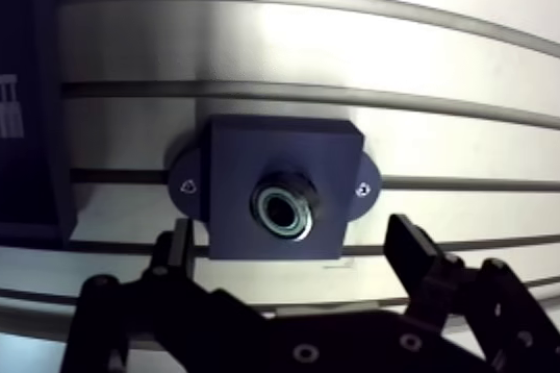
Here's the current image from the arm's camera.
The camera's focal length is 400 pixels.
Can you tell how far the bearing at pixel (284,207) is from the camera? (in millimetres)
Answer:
The depth is 195 mm.
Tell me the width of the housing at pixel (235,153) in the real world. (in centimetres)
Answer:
My estimate is 7.8 cm.
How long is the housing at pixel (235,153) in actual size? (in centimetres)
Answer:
Maybe 11.9 cm.
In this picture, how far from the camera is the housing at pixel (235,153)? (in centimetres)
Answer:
Roughly 18.8 cm from the viewpoint.
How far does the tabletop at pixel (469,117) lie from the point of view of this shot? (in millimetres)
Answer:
Looks like 207 mm.
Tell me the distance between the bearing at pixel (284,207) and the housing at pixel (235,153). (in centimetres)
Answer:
About 3.6 cm apart.
